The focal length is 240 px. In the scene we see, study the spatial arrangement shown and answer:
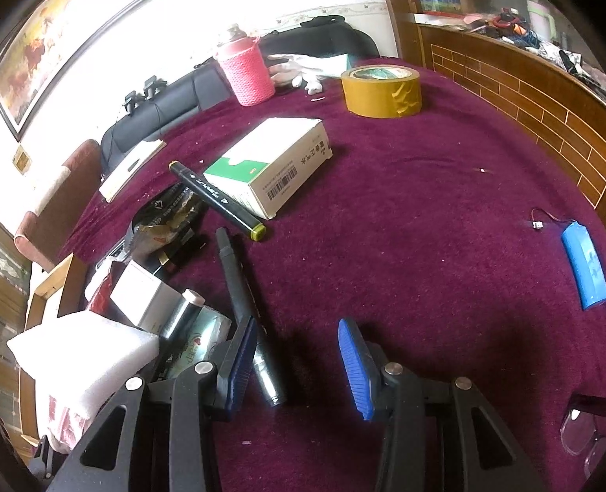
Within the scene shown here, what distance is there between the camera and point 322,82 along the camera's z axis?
391 mm

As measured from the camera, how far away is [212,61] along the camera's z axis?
1.040 meters

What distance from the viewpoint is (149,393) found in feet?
0.197

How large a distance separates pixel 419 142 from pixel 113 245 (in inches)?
16.64

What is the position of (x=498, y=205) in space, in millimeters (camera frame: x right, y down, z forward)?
(162, -36, 150)

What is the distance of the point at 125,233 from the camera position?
0.285 m

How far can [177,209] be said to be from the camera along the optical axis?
213 mm

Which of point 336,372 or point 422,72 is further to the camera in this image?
point 422,72

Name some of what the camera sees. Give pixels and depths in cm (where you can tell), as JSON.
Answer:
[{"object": "white-and-green carton", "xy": [272, 169], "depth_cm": 18.6}, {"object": "maroon velvet tablecloth", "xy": [437, 223], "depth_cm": 15.8}, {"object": "olive cap", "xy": [258, 232], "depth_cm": 18.3}, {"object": "wire", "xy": [554, 218]}, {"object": "pink knitted bottle sleeve", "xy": [246, 72], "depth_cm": 36.1}]

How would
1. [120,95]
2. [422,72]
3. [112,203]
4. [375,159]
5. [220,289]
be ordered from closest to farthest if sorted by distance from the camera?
[220,289] → [375,159] → [422,72] → [112,203] → [120,95]

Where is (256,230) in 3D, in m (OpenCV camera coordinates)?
(-0.035, -0.012, 0.183)

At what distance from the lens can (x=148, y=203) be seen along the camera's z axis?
192 millimetres

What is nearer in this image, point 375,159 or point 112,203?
point 375,159

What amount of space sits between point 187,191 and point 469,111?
369 mm

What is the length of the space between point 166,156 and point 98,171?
144.2 centimetres

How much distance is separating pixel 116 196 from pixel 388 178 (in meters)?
0.511

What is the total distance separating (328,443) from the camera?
97 mm

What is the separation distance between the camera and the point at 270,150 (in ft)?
0.635
